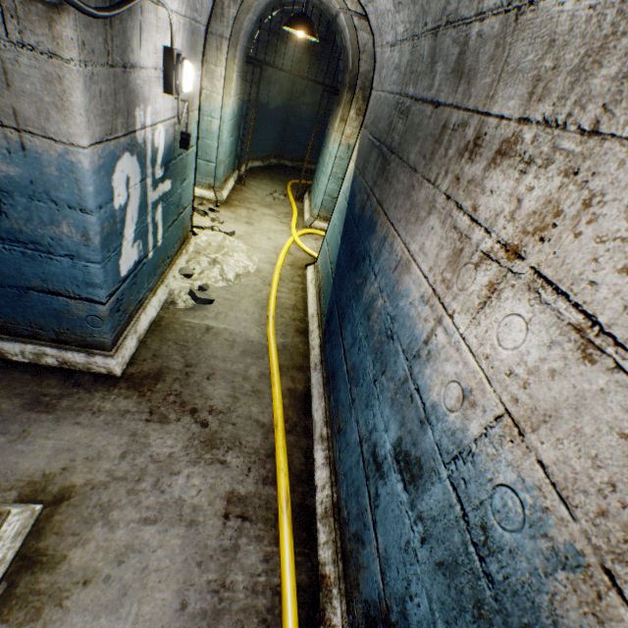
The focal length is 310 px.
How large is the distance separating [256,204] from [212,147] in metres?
1.25

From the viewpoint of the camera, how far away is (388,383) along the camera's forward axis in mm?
1644

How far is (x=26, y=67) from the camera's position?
135 centimetres

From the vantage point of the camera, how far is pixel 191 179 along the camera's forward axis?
3.58 metres

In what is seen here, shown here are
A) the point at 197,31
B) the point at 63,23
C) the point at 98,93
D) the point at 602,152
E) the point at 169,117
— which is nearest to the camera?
the point at 602,152

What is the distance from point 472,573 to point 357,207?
266 centimetres

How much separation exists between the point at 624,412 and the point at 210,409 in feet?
7.68

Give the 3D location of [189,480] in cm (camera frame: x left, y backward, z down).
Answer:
(79, -199, 106)

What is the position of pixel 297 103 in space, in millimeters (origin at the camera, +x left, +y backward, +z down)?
(433, -8391, -5624)

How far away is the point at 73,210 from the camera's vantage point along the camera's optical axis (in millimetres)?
1719

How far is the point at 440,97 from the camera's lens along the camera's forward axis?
1.69 m

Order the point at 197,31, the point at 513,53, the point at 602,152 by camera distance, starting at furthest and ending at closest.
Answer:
the point at 197,31 → the point at 513,53 → the point at 602,152

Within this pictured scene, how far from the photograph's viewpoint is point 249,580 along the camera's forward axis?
1.69 m

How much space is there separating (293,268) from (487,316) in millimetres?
3646

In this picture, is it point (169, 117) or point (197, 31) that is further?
point (197, 31)

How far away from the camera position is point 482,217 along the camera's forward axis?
3.90 ft

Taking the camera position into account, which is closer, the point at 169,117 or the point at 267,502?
the point at 267,502

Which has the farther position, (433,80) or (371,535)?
(433,80)

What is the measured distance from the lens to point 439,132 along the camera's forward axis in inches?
64.8

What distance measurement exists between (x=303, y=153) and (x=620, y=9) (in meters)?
9.59

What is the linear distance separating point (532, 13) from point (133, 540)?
9.32 ft

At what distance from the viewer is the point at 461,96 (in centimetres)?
146

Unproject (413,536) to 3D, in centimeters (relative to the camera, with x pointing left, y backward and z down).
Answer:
(-38, -120, 85)
